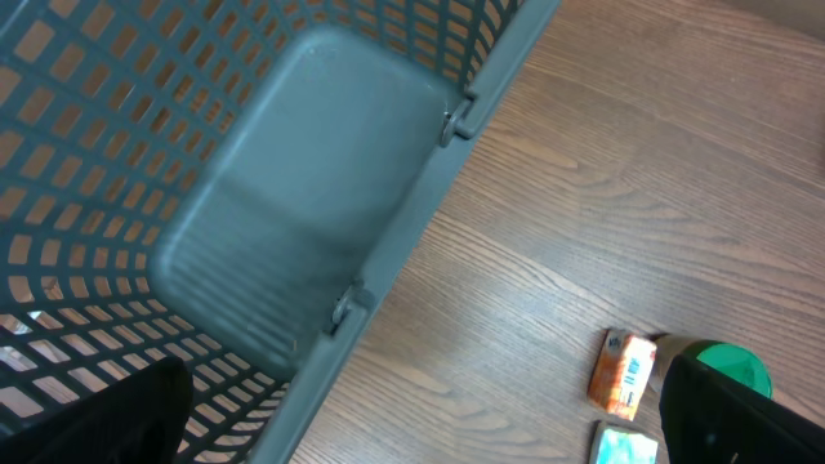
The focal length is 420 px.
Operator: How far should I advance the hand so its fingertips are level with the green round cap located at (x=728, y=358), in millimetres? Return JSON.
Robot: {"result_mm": 197}
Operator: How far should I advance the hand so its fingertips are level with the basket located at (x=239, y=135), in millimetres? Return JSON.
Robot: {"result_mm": 393}
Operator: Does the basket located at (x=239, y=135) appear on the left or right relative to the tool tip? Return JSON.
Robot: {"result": "left"}
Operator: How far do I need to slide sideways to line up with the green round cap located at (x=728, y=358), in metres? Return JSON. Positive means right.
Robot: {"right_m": 0.265}
